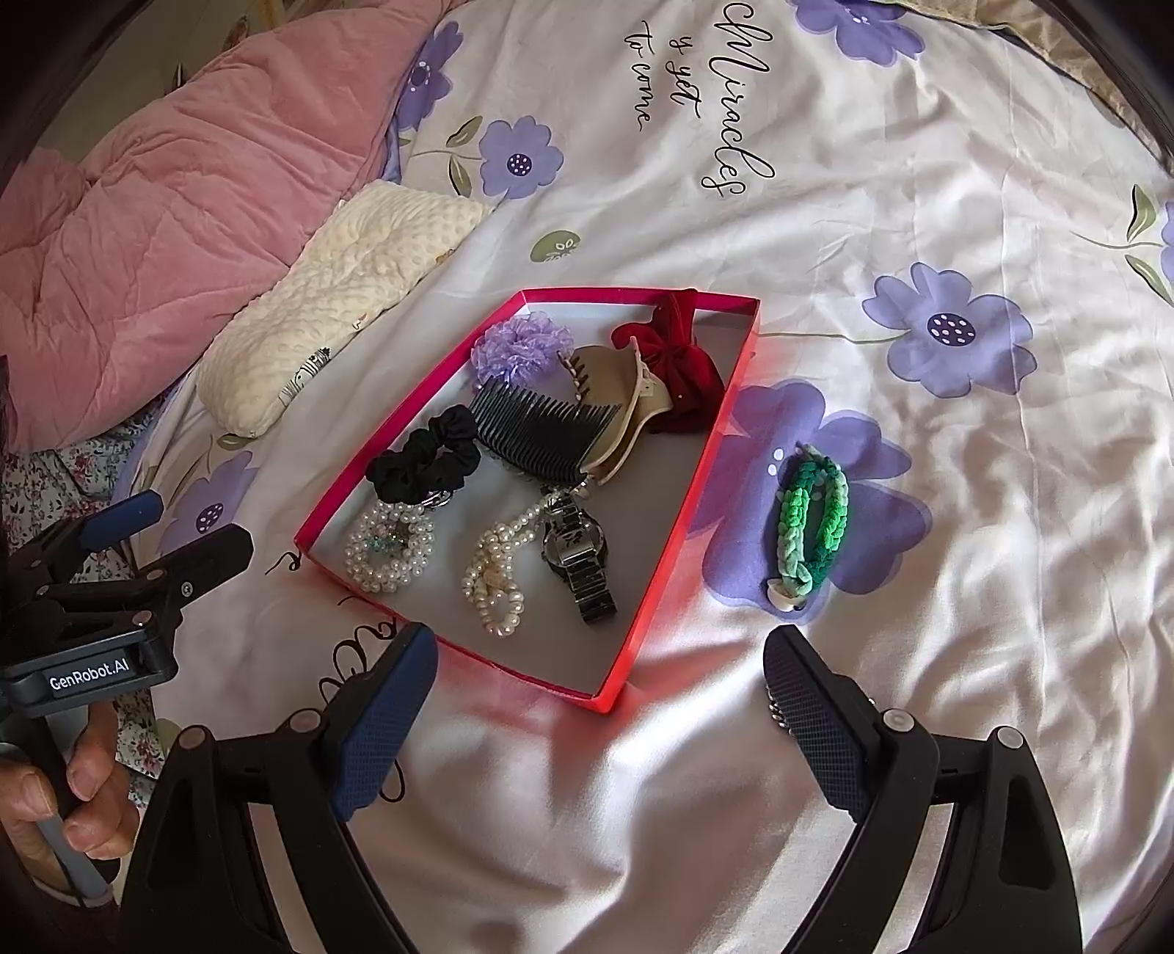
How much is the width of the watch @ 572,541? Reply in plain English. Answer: Probably around 27 millimetres.
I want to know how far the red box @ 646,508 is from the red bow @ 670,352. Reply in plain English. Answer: I'd say 112 millimetres.
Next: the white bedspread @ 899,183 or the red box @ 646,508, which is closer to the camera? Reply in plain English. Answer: Closer: the red box
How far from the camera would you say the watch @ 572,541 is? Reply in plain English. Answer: I'd say 208 millimetres.
